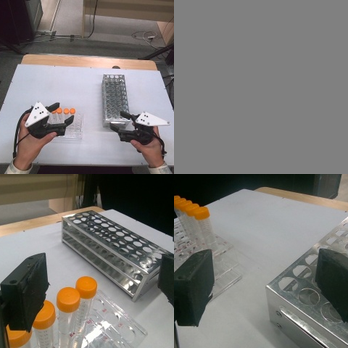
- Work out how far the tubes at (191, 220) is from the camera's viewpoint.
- Approx. 23.6 cm.
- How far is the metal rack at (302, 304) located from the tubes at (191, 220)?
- Approx. 19.9 cm.
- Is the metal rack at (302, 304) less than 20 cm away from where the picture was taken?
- Yes.
